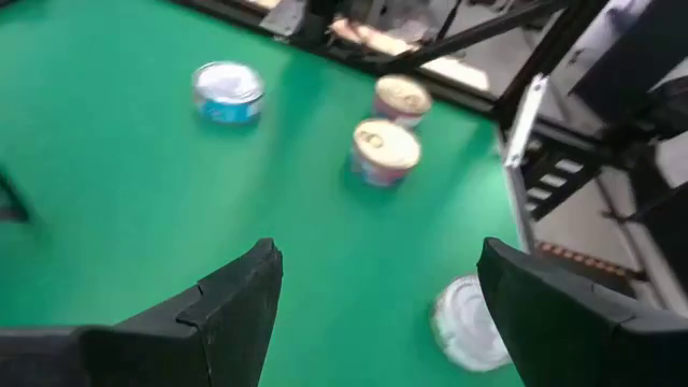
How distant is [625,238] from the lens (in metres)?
1.898

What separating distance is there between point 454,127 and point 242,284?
0.565m

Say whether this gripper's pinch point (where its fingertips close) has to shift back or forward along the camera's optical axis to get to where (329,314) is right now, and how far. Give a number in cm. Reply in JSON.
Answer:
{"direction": "forward", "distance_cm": 21.0}

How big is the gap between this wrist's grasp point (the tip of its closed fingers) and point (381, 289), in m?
0.255

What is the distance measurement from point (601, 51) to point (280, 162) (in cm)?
381.9

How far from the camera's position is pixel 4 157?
317mm

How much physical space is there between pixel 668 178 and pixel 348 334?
2394 millimetres

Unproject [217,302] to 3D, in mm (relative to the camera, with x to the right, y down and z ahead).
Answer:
(-25, 20, 66)

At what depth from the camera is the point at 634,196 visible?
2.115m

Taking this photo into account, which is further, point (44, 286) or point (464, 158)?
point (464, 158)

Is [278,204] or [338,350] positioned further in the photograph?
[278,204]

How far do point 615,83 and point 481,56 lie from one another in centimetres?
102.4

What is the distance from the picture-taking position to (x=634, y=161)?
65.1 cm

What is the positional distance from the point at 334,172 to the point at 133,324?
1.249 feet

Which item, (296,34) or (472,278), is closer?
(472,278)

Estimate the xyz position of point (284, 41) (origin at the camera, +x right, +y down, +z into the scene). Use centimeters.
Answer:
(-10.7, -26.3, 58.6)

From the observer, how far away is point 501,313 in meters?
0.091

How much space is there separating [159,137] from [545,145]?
24.95 inches

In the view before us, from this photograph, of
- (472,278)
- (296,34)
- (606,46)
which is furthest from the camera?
(606,46)

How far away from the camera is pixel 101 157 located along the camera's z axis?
1.141 feet

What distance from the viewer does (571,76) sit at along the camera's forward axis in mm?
3271

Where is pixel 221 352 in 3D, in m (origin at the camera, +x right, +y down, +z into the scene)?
(-0.024, 0.030, 0.066)

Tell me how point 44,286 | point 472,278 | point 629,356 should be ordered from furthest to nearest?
1. point 472,278
2. point 44,286
3. point 629,356

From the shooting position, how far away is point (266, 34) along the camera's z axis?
58.5 centimetres

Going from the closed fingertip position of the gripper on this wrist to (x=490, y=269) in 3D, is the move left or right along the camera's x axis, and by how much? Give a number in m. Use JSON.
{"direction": "right", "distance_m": 0.030}

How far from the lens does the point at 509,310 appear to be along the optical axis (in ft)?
0.288

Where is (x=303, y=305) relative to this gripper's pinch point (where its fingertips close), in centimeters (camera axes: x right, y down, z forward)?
(-5.0, 8.0, 20.8)
